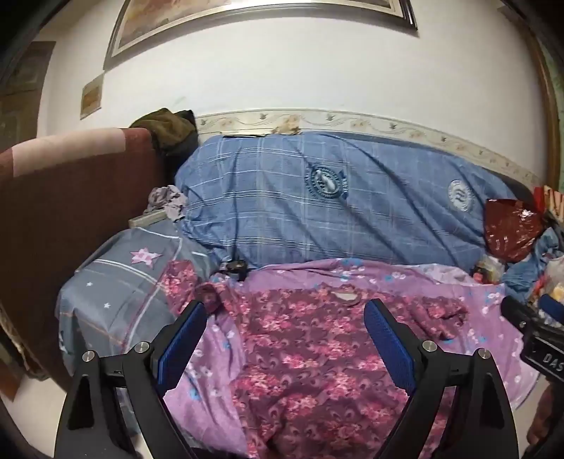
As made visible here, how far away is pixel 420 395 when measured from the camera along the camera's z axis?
4.8 centimetres

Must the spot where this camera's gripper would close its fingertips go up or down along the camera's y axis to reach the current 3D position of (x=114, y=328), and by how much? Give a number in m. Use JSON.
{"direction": "down", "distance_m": 0.150}

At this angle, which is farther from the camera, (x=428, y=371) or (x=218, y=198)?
(x=218, y=198)

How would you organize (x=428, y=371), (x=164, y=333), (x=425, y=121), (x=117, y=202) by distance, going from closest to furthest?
(x=428, y=371) < (x=164, y=333) < (x=117, y=202) < (x=425, y=121)

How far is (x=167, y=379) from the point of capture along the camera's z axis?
64 millimetres

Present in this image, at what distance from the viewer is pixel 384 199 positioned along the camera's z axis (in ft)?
2.371

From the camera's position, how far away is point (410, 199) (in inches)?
28.28

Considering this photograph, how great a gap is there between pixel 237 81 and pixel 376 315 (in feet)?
3.972

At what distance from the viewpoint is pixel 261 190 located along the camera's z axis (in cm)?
77.5

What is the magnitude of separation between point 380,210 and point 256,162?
0.484 m

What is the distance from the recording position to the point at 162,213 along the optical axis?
79.2cm

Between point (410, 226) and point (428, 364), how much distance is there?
0.777 m

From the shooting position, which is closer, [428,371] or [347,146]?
[428,371]

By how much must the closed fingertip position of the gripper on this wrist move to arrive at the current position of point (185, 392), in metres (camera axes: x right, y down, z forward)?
(-0.183, 0.240, 0.184)

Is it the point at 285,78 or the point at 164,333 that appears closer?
the point at 164,333

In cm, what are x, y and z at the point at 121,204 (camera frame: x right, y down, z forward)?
(-56.7, -13.9, 60.6)

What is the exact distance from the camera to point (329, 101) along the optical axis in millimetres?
903

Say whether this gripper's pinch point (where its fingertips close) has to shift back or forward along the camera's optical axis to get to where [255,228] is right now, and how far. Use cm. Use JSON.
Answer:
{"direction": "forward", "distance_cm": 63.6}

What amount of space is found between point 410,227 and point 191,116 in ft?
3.701

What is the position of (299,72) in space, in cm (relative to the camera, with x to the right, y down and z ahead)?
(7.7, -86.4, 86.6)

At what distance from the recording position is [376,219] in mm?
731

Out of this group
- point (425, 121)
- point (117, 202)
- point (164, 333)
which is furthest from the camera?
point (425, 121)

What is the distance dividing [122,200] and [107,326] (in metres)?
0.461

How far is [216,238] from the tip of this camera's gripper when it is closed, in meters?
0.676

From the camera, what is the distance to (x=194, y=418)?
27.4 cm

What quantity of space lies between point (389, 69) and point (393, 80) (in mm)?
73

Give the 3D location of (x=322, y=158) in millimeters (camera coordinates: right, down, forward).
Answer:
(136, -311, 755)
